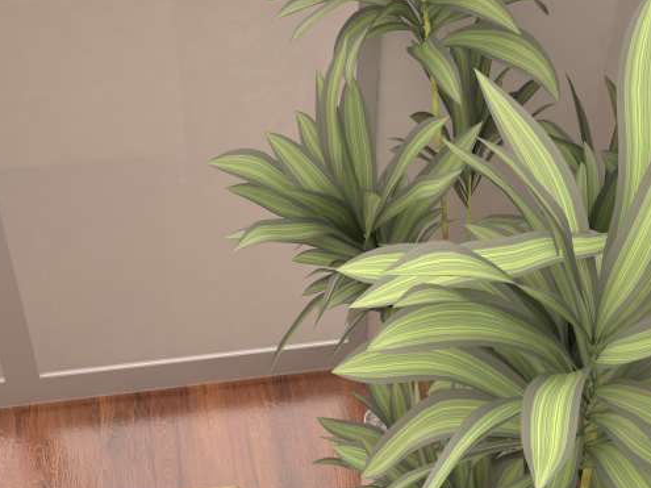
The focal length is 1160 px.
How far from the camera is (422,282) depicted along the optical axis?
4.20ft

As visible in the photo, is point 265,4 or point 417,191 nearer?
point 417,191

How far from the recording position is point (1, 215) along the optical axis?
9.87 feet

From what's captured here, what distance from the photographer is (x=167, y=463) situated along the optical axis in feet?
10.9

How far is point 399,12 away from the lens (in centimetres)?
222

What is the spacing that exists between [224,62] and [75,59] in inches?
13.7

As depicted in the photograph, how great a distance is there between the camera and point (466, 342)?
1.28 meters

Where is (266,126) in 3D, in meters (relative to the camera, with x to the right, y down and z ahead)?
(-0.15, -0.29, 2.97)

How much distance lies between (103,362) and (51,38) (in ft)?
3.54

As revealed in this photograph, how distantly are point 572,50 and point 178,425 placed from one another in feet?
5.08

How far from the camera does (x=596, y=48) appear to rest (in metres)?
2.99

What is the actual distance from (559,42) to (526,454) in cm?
202

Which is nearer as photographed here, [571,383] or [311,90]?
[571,383]

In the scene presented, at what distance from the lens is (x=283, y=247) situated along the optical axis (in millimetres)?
3240

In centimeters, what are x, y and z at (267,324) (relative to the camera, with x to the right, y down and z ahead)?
(-17, 24, 342)

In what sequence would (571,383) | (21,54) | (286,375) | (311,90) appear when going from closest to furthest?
(571,383) < (21,54) < (311,90) < (286,375)

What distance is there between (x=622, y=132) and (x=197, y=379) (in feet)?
8.13

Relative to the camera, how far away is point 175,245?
125 inches

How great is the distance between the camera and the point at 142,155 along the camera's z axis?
2.96 metres

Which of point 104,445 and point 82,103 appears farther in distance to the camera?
point 104,445

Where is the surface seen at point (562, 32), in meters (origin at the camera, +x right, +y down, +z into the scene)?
(0.59, -0.53, 2.94)

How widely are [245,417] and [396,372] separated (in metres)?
2.07

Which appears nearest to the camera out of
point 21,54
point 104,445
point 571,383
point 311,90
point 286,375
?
point 571,383
